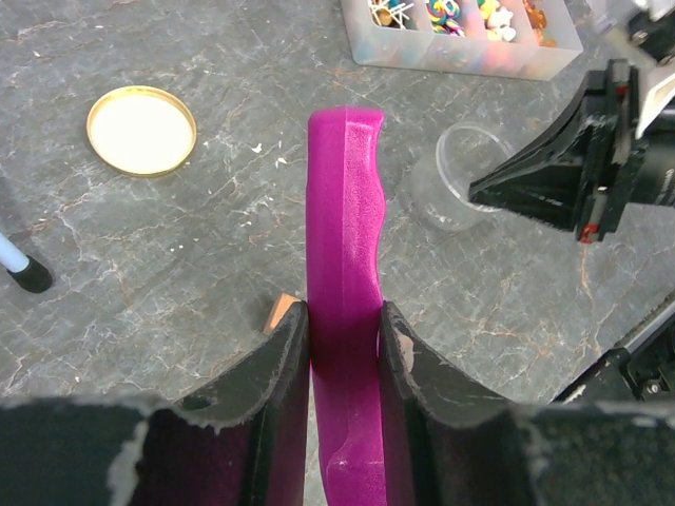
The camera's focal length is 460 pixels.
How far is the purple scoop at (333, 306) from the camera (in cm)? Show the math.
Real span ≈ 2.2 cm
Edge pixels: (308, 306), (381, 306)
Span in the image = 381 - 308 = 73 px
Depth = focal length * real span / span in the image = 460 * 2.2 / 73 = 13.9 cm
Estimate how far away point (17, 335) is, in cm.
31.7
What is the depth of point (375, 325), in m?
0.136
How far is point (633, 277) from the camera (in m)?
0.542
